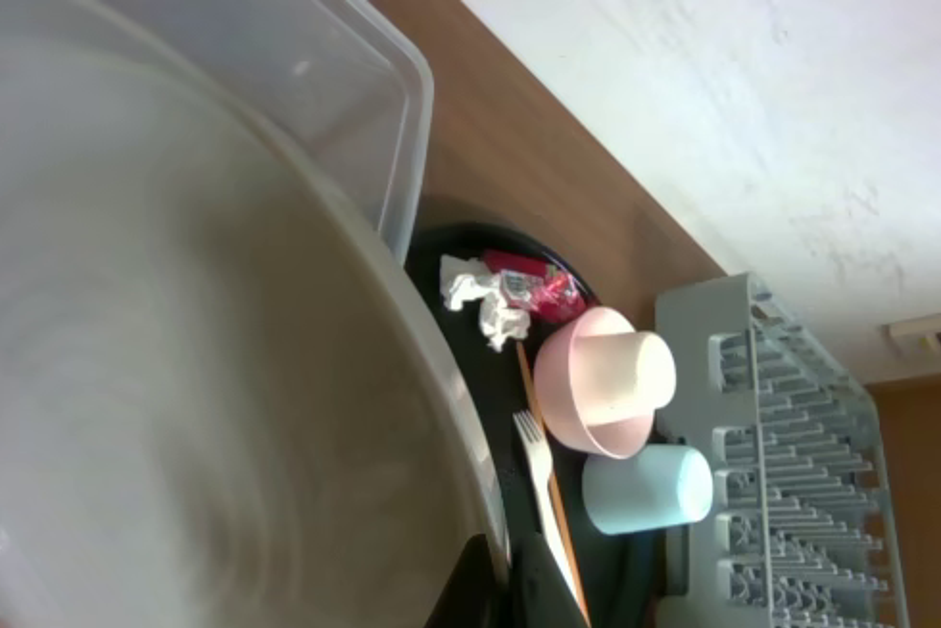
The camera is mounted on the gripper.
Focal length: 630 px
For the white cup located at <623, 373> to reach the location of the pink bowl located at <615, 440>, what distances along the camera's left/right, up/down and forward/back are needed? Measure in mm. Use signs: + is left and up and forward. -> [+0, -54, +33]
For grasp planning: is the width of the white cup less than 200mm? -> Yes.
